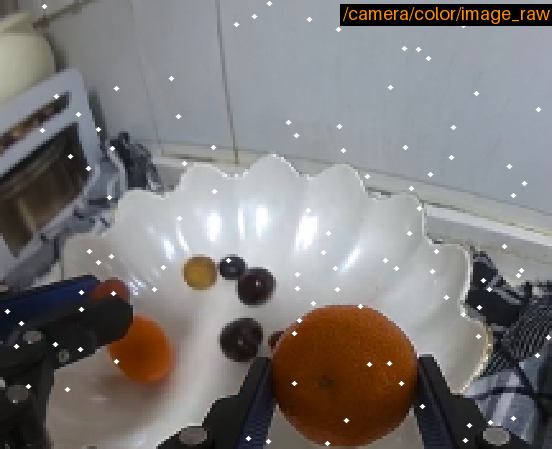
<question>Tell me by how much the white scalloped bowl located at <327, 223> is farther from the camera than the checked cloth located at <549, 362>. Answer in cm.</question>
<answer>11.4</answer>
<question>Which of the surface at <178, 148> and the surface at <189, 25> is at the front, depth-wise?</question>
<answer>surface at <189, 25></answer>
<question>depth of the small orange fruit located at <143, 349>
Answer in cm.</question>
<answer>21.1</answer>
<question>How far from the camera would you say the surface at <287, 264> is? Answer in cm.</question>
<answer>29.0</answer>
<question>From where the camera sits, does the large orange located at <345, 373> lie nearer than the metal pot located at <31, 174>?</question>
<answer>Yes.</answer>
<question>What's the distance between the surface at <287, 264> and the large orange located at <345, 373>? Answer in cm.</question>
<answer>19.7</answer>
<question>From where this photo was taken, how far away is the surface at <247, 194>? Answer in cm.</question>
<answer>30.8</answer>
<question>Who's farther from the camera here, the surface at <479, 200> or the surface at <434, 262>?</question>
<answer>surface at <479, 200></answer>
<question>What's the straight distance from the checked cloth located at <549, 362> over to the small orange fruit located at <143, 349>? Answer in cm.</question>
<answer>25.9</answer>
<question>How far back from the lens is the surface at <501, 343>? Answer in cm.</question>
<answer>19.6</answer>
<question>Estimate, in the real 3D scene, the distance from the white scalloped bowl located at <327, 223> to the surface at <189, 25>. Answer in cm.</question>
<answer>21.6</answer>
